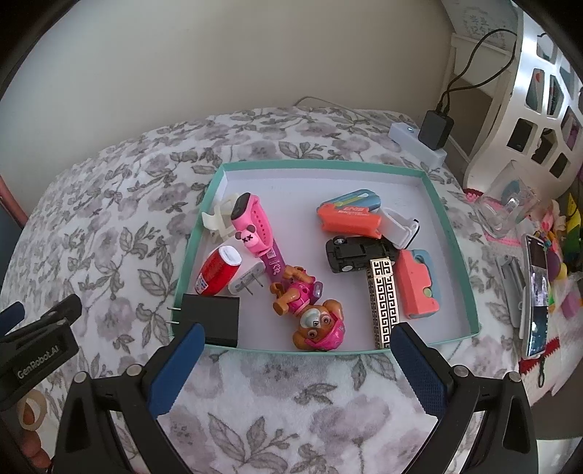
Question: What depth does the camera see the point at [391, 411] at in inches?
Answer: ~6.1 inches.

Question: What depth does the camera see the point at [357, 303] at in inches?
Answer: ~8.2 inches.

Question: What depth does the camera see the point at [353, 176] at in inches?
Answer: ~11.5 inches.

